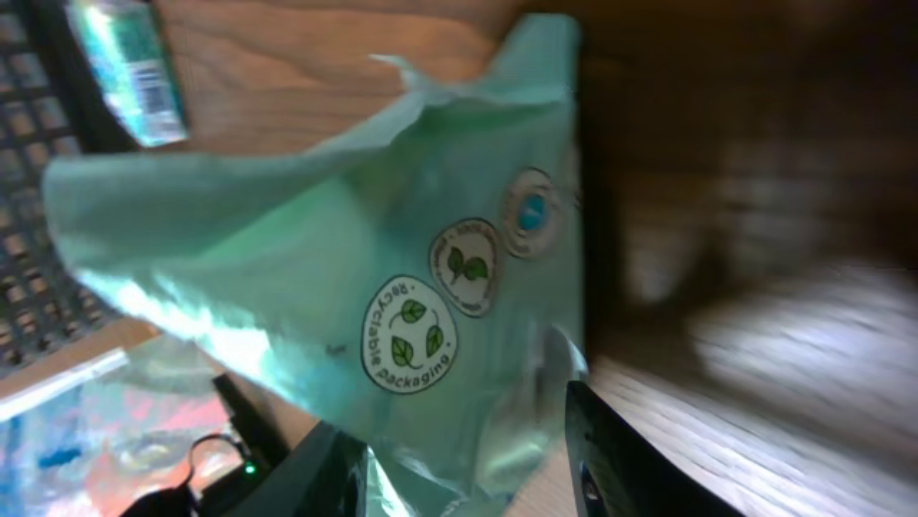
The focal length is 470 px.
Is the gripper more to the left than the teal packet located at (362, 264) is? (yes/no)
No.
